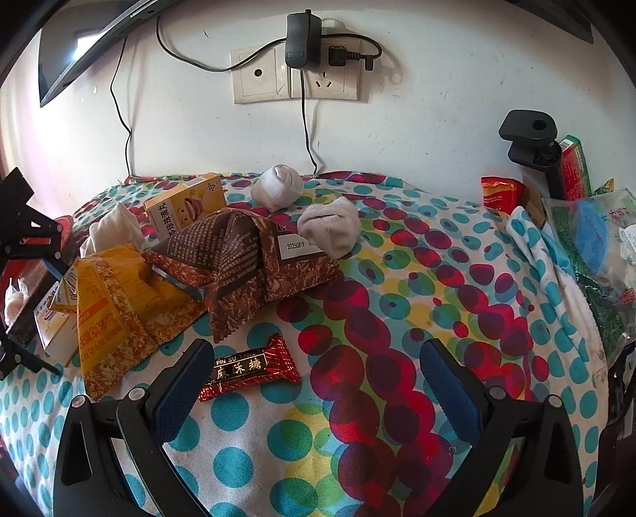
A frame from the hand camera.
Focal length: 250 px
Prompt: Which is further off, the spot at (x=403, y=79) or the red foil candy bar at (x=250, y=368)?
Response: the spot at (x=403, y=79)

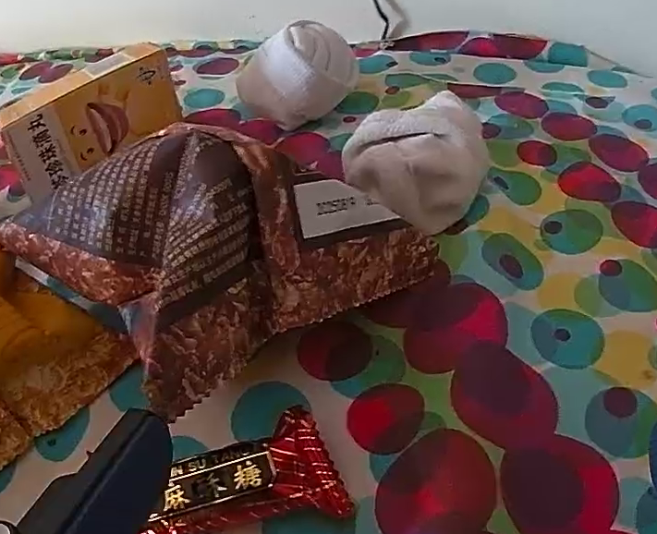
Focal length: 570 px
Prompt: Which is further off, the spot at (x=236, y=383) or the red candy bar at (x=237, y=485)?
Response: the spot at (x=236, y=383)

